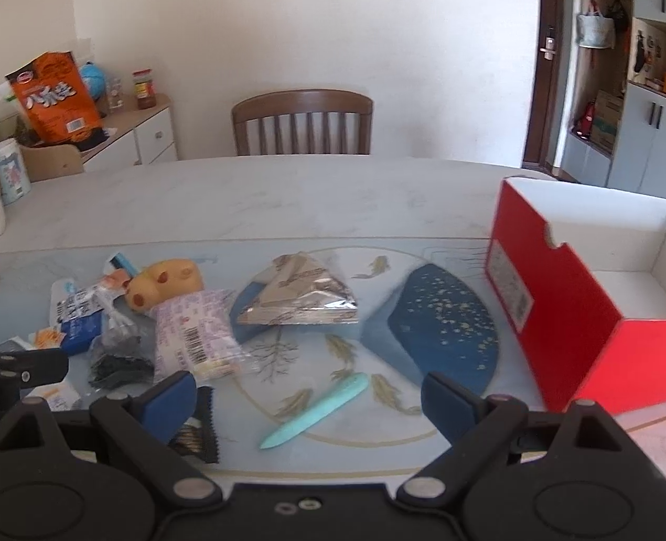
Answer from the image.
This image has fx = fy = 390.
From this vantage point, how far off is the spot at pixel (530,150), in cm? Roughly 286.2 cm.
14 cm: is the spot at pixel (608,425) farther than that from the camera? No
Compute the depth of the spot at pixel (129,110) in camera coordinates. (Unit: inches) It's 44.0 in away.
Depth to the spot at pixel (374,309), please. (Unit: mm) 356 mm.
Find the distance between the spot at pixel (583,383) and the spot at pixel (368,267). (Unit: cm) Approximately 24.7 cm.
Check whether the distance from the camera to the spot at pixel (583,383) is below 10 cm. No
